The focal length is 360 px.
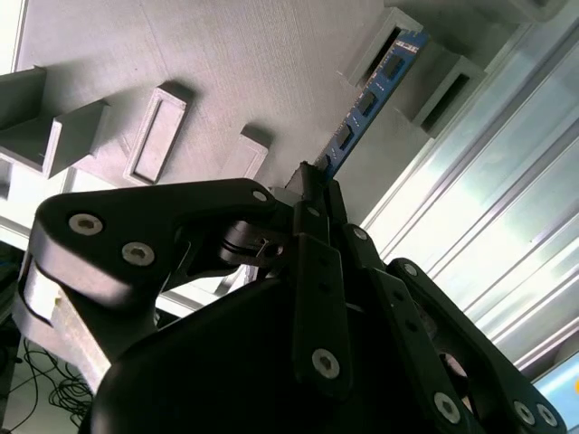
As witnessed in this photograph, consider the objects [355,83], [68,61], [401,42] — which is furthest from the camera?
[68,61]

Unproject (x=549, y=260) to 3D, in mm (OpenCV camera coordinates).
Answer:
(173, 31, 235)

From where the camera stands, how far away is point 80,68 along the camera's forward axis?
184 mm

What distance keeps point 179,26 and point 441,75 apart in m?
0.125

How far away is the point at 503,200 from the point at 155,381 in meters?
0.221

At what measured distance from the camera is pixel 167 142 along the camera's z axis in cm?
19.1

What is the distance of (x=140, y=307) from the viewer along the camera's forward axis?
7.1cm

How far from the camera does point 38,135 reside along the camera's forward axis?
0.616ft

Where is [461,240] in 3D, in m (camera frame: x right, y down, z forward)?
(0.112, 0.017, 0.230)

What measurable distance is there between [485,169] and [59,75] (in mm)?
240

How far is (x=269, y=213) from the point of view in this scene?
11.4 centimetres

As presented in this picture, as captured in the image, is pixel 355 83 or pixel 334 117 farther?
pixel 334 117

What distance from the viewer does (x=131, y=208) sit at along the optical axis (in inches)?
3.37

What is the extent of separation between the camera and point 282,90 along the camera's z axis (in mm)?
184

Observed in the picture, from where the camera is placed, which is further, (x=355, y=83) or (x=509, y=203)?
(x=509, y=203)

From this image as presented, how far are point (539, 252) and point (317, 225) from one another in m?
0.192

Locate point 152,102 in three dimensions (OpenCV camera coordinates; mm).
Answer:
(-68, -56, 178)

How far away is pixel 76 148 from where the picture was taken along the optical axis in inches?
7.34

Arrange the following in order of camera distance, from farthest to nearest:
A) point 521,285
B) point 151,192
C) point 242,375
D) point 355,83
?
point 521,285, point 355,83, point 151,192, point 242,375

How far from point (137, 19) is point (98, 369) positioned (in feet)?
0.545

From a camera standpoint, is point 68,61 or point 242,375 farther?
point 68,61

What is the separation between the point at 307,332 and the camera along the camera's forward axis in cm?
7.2

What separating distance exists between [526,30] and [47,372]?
1.910 meters
